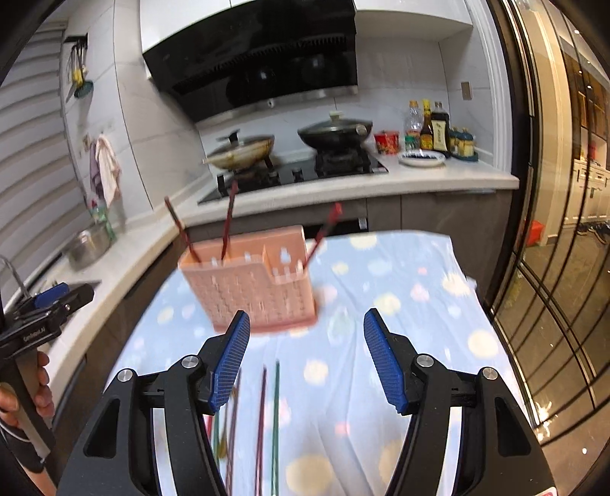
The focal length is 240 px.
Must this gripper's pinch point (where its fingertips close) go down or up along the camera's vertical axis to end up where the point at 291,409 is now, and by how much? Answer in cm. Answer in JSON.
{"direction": "down", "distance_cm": 15.6}

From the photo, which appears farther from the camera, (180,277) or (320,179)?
(320,179)

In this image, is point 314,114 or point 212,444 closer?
point 212,444

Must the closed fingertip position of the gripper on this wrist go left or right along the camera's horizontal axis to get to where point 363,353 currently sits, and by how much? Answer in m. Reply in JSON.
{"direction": "right", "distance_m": 0.078}

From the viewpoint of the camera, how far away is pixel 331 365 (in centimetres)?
29.9

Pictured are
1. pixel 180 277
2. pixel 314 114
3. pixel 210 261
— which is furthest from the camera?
pixel 314 114

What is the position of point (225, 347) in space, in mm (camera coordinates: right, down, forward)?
(-32, 35, 84)

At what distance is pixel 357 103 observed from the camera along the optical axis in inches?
40.00

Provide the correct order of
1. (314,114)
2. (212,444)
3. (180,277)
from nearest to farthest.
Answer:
(212,444)
(180,277)
(314,114)

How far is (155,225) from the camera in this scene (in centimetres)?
80.5

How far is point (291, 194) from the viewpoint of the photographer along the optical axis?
736 mm

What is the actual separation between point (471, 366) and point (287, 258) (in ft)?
1.04

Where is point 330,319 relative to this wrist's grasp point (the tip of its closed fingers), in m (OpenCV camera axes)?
(0.037, 0.065, 0.239)

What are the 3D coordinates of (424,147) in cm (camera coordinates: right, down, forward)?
(55.6, -51.6, 93.5)

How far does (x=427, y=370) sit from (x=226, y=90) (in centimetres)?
126.4

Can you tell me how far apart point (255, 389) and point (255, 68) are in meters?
1.18

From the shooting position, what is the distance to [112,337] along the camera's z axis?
0.44m

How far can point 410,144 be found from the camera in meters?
0.97

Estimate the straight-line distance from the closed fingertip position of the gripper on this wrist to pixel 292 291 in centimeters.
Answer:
19.6

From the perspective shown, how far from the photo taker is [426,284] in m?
0.39

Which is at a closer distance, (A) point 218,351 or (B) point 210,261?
(A) point 218,351

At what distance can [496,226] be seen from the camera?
0.73 m

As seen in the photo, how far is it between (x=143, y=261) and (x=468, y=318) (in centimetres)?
80.5

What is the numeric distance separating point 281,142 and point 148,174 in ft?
2.32

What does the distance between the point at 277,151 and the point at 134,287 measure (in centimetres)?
98.7

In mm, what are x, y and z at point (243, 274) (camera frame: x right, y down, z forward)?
(-82, 23, 301)

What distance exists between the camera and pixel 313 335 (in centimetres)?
34.9
